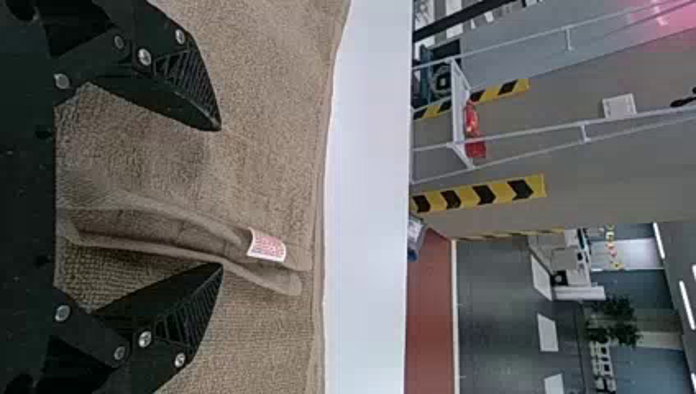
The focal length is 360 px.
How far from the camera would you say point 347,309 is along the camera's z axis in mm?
309

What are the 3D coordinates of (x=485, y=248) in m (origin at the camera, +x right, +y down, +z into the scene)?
(1.366, 0.552, 3.690)

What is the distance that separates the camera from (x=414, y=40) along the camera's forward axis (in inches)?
76.69

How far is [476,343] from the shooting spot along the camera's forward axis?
10.015 ft

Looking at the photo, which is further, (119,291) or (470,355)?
(470,355)

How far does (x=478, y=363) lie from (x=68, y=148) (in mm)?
3413

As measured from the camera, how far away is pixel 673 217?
1.99 metres

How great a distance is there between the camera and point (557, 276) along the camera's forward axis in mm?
7644

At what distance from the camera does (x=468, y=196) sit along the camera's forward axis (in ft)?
6.60

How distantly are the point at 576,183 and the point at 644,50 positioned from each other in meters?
0.73

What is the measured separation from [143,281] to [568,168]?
6.413 feet

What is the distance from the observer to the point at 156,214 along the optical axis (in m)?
0.16

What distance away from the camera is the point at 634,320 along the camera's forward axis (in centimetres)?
1111.0

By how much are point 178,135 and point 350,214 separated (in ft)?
0.59

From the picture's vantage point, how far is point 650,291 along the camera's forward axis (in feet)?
36.17

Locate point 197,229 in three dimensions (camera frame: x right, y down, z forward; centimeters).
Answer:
(-7.8, 1.7, 17.9)

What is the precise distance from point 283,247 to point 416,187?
2.02 metres

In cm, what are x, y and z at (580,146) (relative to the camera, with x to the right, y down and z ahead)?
(110.6, -23.7, 172.4)

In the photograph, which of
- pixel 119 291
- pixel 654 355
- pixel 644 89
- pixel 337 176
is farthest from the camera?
pixel 654 355

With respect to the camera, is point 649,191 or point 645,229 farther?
point 645,229

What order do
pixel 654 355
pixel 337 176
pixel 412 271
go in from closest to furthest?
pixel 337 176, pixel 412 271, pixel 654 355

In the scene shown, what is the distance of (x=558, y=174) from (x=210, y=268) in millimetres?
1924

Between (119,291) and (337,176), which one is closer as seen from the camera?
(119,291)
